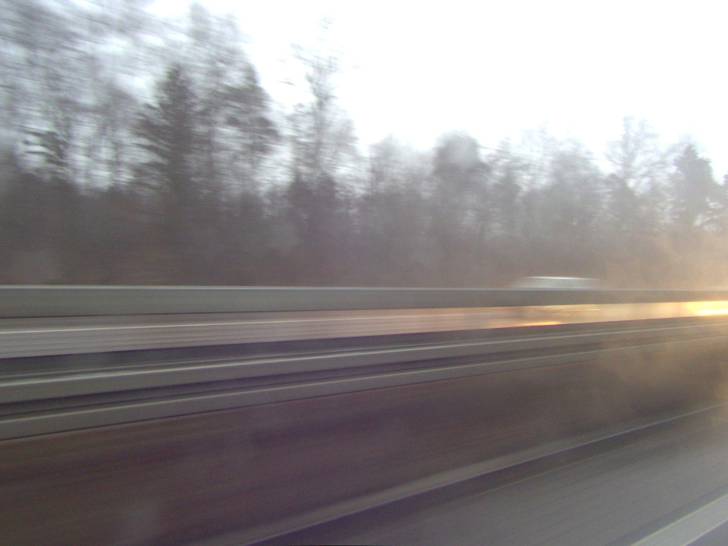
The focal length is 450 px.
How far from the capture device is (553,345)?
5224mm

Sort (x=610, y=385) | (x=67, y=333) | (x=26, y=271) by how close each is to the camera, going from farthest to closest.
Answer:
(x=610, y=385)
(x=67, y=333)
(x=26, y=271)

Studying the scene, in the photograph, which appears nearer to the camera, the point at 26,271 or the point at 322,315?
the point at 26,271

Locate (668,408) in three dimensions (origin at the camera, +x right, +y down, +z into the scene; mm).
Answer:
(3182, 1370, 4879)

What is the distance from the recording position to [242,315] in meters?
3.39

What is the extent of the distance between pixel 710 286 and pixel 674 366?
3.21 meters

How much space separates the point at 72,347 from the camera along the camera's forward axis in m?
2.95

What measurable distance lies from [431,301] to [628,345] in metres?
3.12

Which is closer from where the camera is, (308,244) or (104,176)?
(104,176)

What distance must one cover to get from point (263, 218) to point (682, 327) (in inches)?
1118

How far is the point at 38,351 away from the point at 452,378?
332 centimetres

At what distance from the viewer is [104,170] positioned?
32.9 metres

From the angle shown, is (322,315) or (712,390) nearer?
(322,315)

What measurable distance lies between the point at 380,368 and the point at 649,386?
3.40 meters

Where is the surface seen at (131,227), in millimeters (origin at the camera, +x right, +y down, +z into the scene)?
(-16186, -3057, 30390)

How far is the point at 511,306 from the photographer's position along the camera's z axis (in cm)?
501

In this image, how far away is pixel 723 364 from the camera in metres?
6.05

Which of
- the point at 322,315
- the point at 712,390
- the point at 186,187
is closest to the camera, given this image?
the point at 322,315

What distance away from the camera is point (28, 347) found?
278 centimetres

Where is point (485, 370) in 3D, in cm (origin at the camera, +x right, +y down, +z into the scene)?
(117, 91, 440)

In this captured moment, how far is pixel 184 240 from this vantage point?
32.9 meters

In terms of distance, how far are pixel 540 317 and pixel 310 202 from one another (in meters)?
38.4

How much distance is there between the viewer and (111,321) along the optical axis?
9.53 feet
